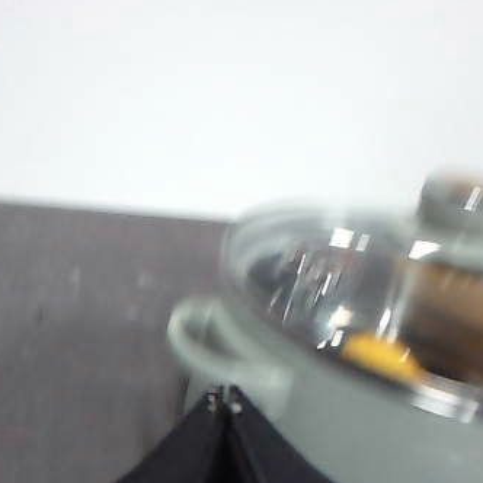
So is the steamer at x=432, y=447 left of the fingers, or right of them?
right
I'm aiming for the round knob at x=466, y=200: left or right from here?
right
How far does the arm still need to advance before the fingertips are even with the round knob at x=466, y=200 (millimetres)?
roughly 206 millimetres
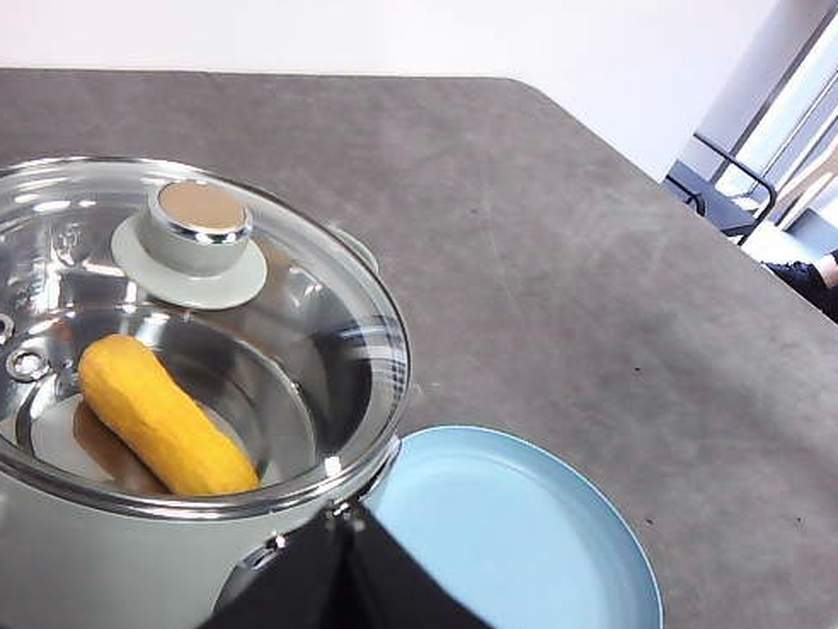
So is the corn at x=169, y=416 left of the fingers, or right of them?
left
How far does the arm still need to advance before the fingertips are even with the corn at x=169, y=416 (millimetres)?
roughly 230 millimetres
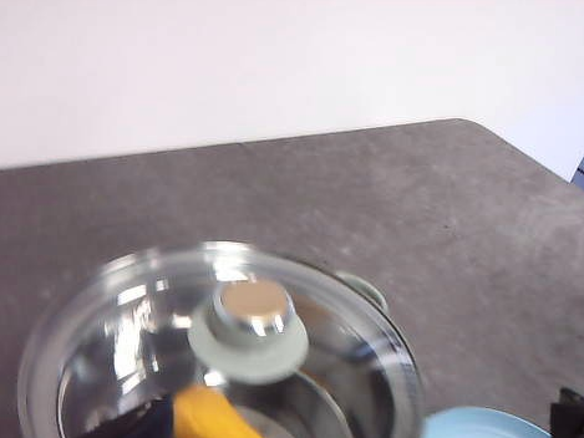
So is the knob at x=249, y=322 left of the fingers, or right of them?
left
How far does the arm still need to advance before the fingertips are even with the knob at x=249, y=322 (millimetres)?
roughly 175 millimetres
